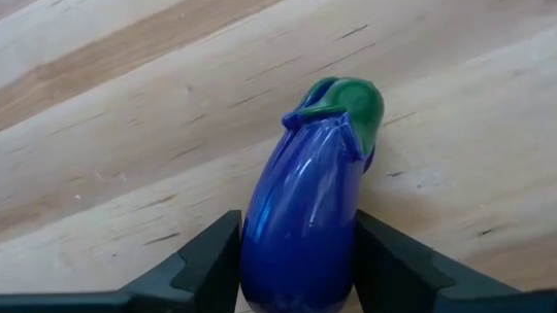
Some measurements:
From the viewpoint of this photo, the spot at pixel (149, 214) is 12.3 cm away.
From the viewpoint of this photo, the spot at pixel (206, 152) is 12.1 cm away.
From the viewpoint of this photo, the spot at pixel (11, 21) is 13.6 cm away.
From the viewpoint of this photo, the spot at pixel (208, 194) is 12.0 cm away.
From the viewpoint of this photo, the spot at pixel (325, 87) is 10.1 cm away.
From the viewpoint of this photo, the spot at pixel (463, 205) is 10.9 cm away.
